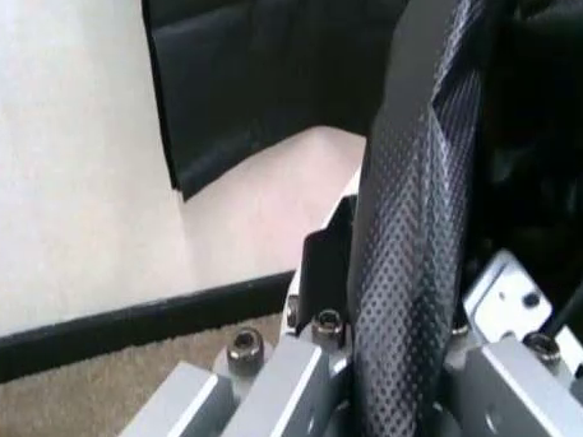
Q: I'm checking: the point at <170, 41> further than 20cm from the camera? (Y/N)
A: Y.
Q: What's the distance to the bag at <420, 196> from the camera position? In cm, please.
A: 8.6
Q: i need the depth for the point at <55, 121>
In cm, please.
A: 37.8
